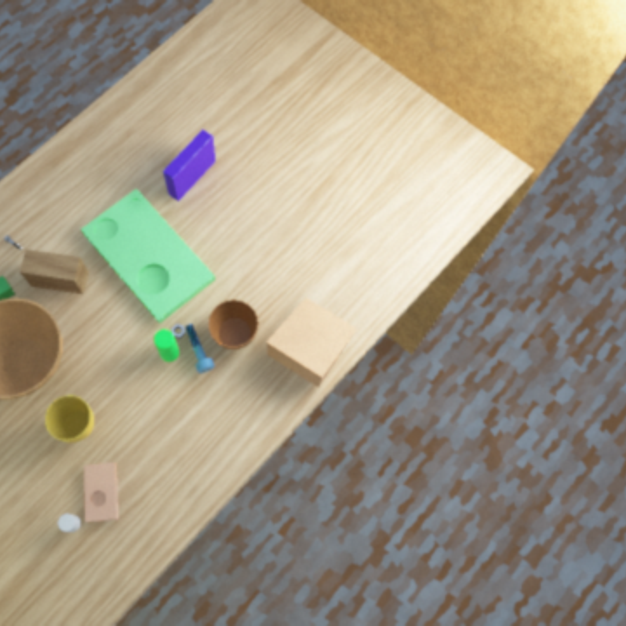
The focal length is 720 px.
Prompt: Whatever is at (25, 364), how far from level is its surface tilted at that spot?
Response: 0 deg

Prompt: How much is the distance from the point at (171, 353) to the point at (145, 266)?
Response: 5 inches

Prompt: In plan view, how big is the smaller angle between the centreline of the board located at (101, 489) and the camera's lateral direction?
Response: 83 deg

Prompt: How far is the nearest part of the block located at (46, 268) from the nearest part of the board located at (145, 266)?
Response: 1 inch

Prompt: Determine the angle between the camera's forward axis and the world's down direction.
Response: 20 deg

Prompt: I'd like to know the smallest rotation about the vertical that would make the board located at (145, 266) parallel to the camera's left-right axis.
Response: 48 deg

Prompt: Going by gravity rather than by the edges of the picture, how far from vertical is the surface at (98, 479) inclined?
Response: 90 deg

